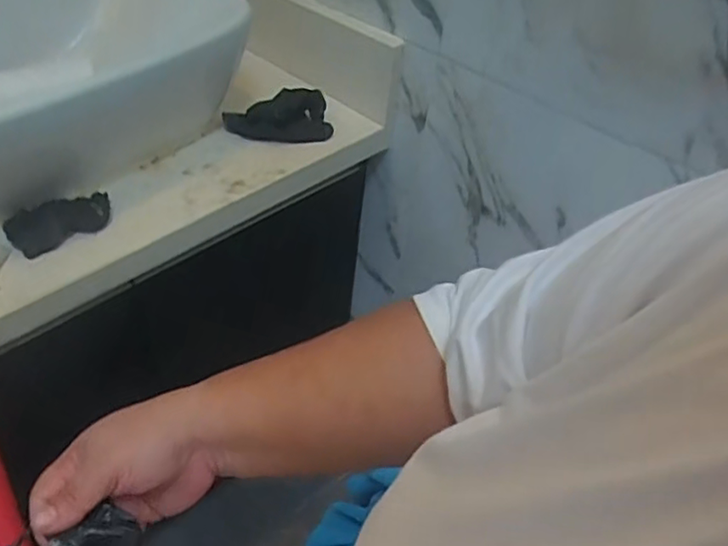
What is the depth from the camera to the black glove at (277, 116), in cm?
81.9
